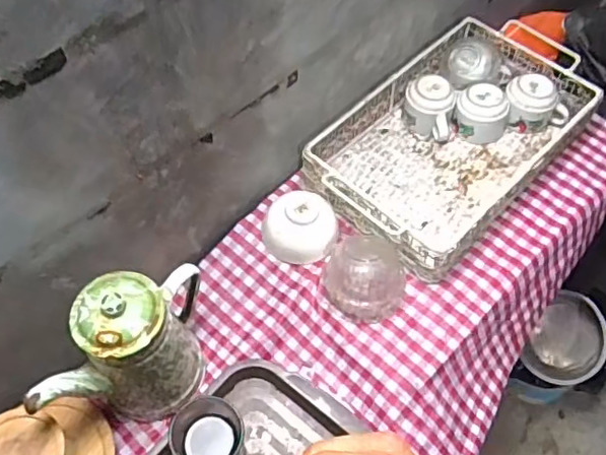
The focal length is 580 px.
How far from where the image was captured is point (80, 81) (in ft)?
1.694

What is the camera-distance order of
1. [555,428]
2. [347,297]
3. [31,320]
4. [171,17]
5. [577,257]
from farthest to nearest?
[555,428] > [577,257] > [347,297] > [31,320] > [171,17]

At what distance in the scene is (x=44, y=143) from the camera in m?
0.531

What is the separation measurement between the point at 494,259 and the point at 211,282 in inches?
16.02

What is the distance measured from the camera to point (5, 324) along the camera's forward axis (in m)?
0.646

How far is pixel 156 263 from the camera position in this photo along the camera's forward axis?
0.793m

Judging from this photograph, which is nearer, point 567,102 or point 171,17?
point 171,17

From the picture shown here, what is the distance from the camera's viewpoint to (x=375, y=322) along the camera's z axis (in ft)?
2.563

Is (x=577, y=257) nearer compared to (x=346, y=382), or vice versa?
(x=346, y=382)

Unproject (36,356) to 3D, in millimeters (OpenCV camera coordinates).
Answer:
(-326, 158, 709)

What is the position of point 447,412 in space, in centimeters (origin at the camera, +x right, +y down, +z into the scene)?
(18.6, 23.8, 74.8)

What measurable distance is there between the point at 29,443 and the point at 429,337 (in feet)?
1.617

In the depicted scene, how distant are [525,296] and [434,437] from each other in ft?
0.843

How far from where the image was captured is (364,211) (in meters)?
0.791

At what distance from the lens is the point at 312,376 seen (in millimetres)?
779

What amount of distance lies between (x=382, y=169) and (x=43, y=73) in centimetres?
55.8

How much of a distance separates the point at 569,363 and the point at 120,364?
1117mm

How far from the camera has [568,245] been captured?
2.905 feet

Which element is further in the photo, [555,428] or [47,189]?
[555,428]

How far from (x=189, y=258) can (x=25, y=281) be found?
25.9cm

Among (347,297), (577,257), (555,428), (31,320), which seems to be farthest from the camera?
(555,428)

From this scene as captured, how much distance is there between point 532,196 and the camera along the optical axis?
0.890 m

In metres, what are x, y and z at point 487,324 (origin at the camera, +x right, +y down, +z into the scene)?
(0.252, 0.132, 0.794)
